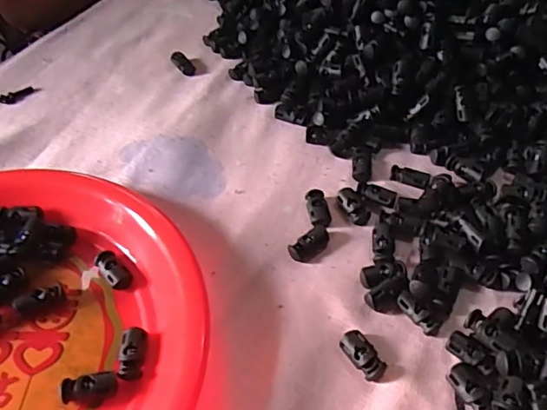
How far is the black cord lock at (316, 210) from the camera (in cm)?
34.9
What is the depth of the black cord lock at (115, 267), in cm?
31.6
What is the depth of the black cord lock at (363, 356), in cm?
28.1
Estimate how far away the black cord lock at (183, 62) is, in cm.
46.7
